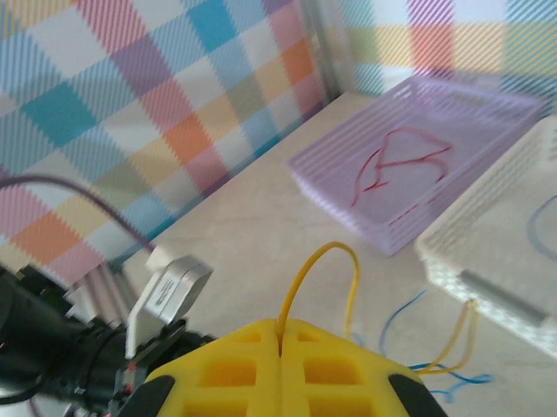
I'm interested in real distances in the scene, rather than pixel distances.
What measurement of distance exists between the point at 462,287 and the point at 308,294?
0.680 feet

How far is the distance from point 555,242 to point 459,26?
1.321ft

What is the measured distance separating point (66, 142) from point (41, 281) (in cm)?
41.9

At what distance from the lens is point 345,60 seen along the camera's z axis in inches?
33.89

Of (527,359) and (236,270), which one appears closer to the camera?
(527,359)

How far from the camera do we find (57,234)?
681mm

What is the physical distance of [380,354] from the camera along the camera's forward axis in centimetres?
41.4

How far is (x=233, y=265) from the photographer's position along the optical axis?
1.998ft

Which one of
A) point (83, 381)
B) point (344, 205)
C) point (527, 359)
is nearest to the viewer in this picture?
point (83, 381)

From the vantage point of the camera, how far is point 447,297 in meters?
0.432

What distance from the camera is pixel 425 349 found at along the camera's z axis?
39.9 cm

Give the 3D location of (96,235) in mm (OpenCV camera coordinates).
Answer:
(-381, 56, 727)

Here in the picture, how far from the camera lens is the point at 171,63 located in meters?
0.688

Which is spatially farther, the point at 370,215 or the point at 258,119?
the point at 258,119

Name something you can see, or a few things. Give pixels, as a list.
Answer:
- yellow cable [298,281]

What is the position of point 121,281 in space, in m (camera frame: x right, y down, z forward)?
(-0.314, 0.147, 0.698)

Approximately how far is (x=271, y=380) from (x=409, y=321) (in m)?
0.419

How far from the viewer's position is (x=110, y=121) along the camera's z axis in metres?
0.661
